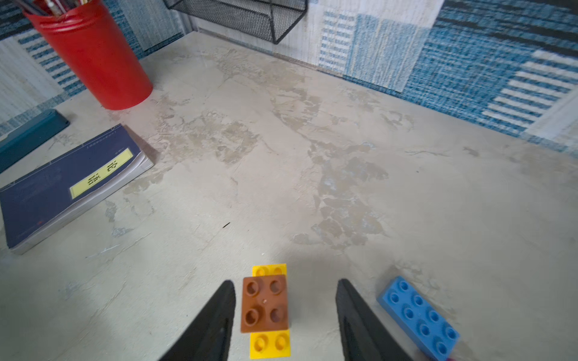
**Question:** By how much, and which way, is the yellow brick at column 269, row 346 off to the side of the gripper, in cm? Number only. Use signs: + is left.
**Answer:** 1.2

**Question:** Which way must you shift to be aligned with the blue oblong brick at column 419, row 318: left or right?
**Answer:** right

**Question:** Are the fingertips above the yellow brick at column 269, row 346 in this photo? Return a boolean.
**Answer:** true

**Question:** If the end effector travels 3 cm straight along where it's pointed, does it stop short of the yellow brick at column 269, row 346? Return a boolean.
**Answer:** false

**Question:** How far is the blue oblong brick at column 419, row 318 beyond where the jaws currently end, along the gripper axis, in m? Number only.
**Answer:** 0.059

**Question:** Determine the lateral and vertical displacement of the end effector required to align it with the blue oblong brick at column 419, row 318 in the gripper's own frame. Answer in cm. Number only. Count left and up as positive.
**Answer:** (-13.0, -11.4)

